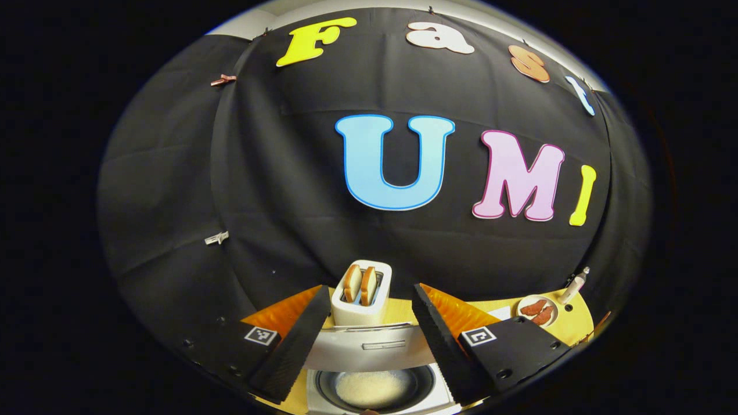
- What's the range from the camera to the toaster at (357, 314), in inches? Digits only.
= 13.9
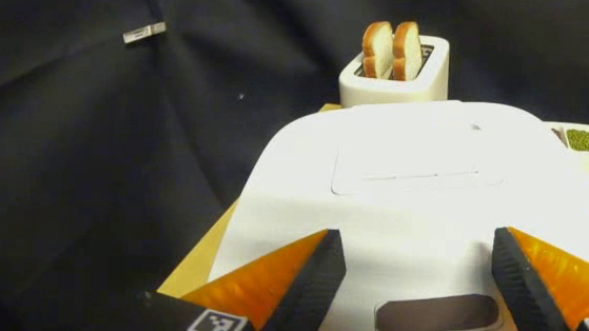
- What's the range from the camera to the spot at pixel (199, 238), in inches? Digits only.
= 37.8
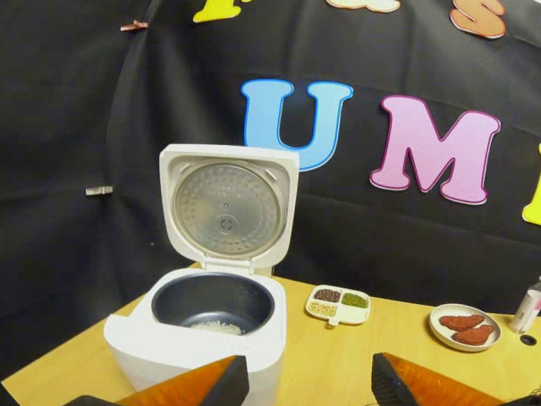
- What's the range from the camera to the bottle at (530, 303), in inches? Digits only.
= 17.3
